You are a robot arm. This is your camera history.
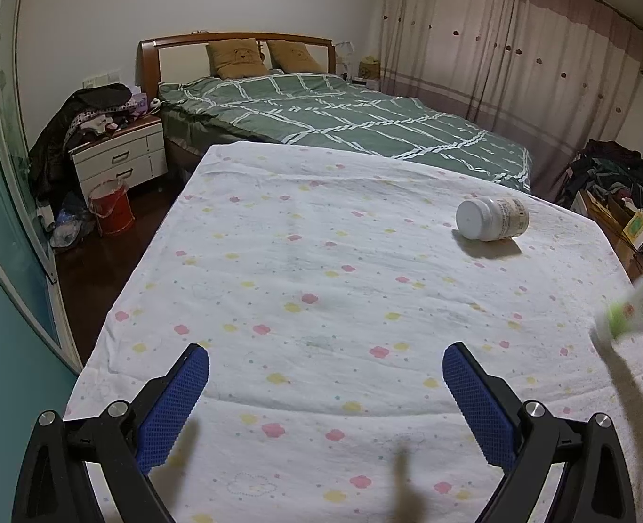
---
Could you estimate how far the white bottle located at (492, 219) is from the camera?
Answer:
roughly 0.243 m
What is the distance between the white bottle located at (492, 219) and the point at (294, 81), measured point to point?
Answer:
roughly 2.081 m
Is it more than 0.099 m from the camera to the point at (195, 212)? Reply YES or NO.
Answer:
YES
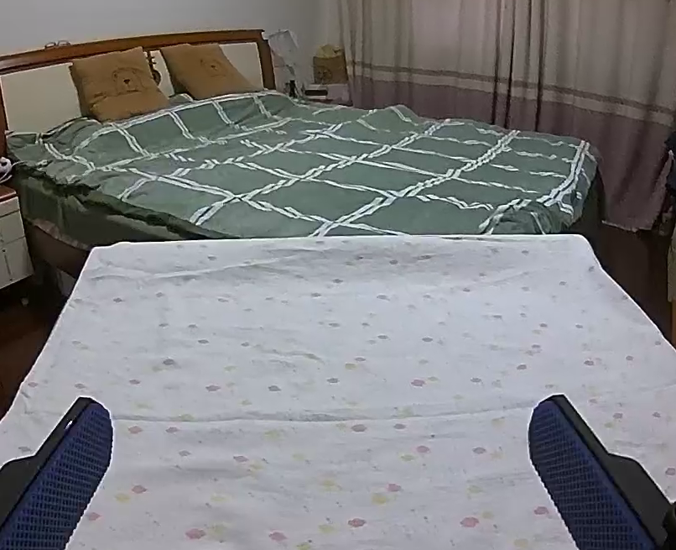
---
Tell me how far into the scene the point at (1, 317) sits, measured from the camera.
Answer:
roughly 1.787 m
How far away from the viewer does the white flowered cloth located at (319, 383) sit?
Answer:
roughly 0.421 m
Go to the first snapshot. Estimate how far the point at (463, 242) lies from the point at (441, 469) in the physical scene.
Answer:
roughly 0.210 m
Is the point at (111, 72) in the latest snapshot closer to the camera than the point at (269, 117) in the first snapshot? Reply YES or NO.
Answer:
NO
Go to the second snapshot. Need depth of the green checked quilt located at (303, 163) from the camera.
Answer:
roughly 1.748 m
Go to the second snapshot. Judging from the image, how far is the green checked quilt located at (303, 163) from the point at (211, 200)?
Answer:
roughly 0.472 m
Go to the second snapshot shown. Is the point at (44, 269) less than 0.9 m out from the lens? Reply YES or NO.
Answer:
NO
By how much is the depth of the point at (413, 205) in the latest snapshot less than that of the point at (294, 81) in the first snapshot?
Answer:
0.502 m
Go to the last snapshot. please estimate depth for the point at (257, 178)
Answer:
roughly 1.581 m
